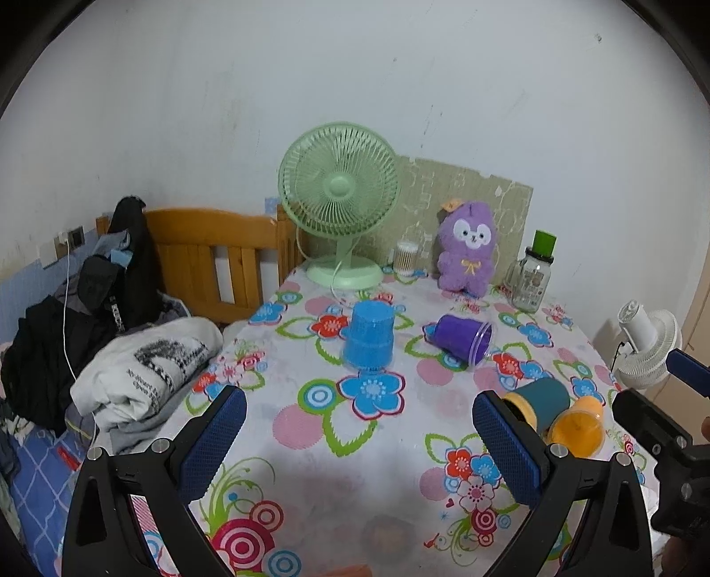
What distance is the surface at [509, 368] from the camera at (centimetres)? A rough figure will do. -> The surface at [509, 368] sits about 38cm away.
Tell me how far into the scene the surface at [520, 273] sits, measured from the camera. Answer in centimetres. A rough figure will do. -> It's about 54cm away.
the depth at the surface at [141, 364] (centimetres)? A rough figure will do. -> Looks like 38cm.
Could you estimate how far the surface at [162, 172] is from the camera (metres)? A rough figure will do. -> Close to 0.63m.
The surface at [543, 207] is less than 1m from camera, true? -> Yes
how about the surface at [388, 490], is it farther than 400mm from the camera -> No
